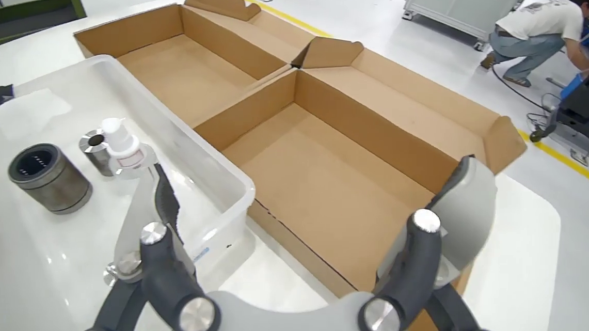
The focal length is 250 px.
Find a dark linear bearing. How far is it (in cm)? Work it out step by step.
Location: (47, 179)
Opposite edges: (33, 198), (69, 161)
Apparent size = √((69 - 33)² + (198 - 161)²) = 52 px
True size ≈ 4.9 cm
Depth = focal length × true size / apparent size = 250 × 4.9 / 52 = 23.6 cm
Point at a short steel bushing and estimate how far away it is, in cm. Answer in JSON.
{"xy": [95, 153], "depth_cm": 28.0}
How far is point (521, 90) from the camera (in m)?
1.83
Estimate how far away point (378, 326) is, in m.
0.05
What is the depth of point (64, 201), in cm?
26.5
